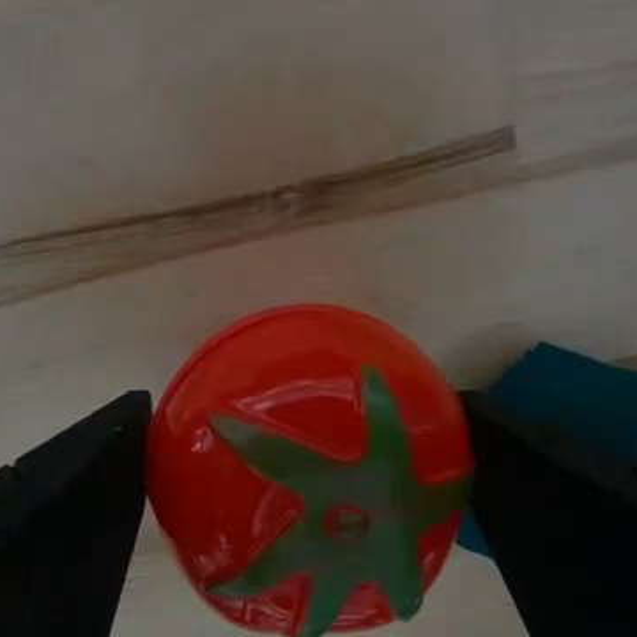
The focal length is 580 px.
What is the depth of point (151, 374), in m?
0.125
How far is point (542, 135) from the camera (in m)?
0.108
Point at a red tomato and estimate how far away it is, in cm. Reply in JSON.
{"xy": [310, 469], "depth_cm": 8.0}
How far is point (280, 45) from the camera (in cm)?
10.1
